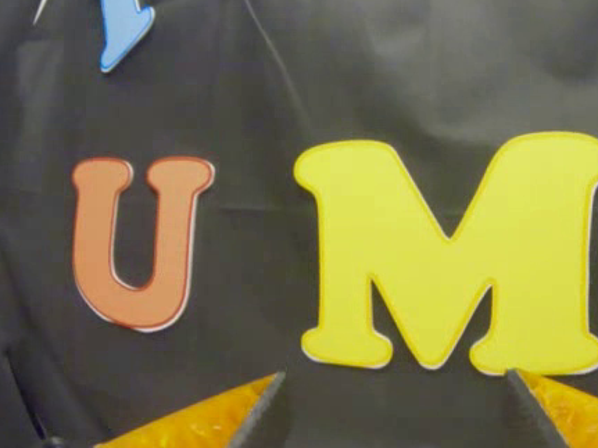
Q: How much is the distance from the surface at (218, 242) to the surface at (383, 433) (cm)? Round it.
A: From the surface at (218, 242) to the surface at (383, 433) it is 35 cm.
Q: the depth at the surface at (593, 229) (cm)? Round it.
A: From the lens, the surface at (593, 229) is about 38 cm away.
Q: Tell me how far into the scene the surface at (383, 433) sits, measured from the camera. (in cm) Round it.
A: The surface at (383, 433) sits 50 cm from the camera.
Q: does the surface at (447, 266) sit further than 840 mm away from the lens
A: No.
